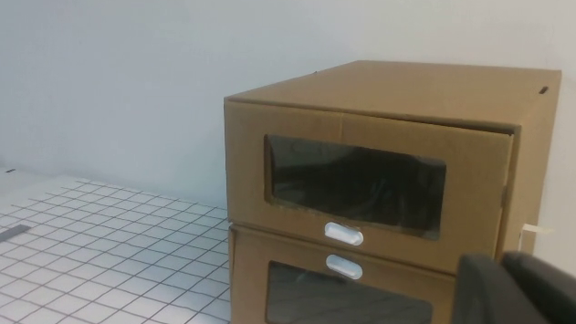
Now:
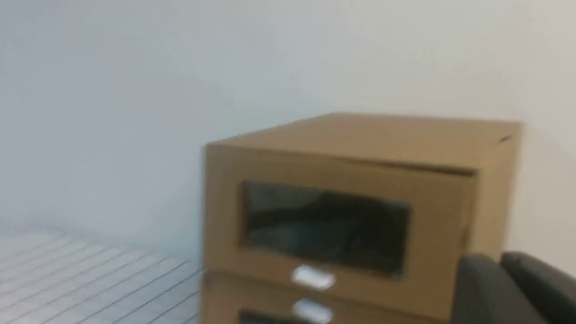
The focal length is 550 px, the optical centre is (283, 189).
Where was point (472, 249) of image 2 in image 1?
[512, 209]
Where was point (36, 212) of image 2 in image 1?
[67, 155]
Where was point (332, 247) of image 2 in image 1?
[362, 204]
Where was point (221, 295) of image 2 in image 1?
[250, 247]
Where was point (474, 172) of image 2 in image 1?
[514, 130]
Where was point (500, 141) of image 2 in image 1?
[542, 91]
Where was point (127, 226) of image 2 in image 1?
[156, 171]
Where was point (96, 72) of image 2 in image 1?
[120, 14]
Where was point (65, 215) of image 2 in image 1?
[95, 159]
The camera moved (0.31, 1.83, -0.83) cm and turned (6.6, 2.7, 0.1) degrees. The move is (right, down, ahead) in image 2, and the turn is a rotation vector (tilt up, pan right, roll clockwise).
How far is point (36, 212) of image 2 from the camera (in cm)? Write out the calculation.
In image 1: (67, 155)
Lens distortion: small
Without the rotation = (67, 155) rotated by (-6.6, -2.7, -0.1) degrees = (37, 219)
Disparity in y = 219 - 212 = 7 px, too small to triangulate
Estimated depth ≈ 125.4 cm
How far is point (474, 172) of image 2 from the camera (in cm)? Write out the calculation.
In image 1: (514, 130)
Lens distortion: small
Without the rotation = (514, 130) rotated by (-6.6, -2.7, -0.1) degrees = (483, 194)
Disparity in y = 194 - 172 = 22 px
Pixels from centre = 194 - 189 = 5 px
Depth = (focal length * move down - pixels from centre * move ahead) / disparity = (550 * 1.83 - 5 * (-0.83)) / 22 = (1006.5 - (-4.15)) / 22 = 1010.65 / 22 = 45.9 cm
